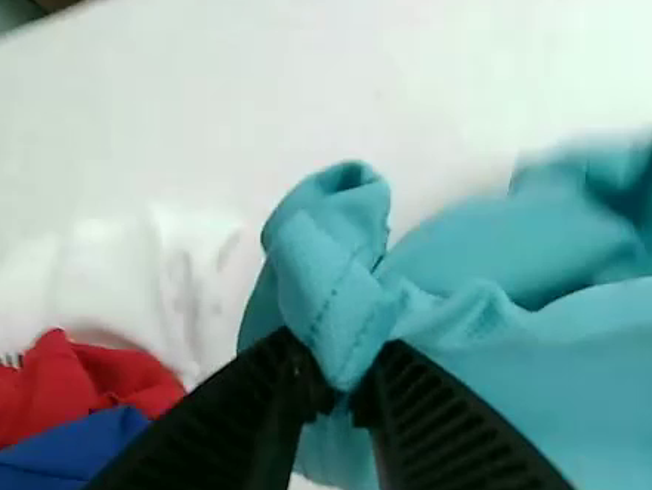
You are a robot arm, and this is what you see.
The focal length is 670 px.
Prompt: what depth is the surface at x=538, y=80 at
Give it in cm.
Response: Close to 38.5 cm.

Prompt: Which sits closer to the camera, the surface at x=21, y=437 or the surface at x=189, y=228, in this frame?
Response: That would be the surface at x=21, y=437.

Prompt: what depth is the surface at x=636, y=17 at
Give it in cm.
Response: Approximately 38.4 cm.

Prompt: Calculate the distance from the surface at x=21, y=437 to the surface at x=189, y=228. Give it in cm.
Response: About 13.9 cm apart.

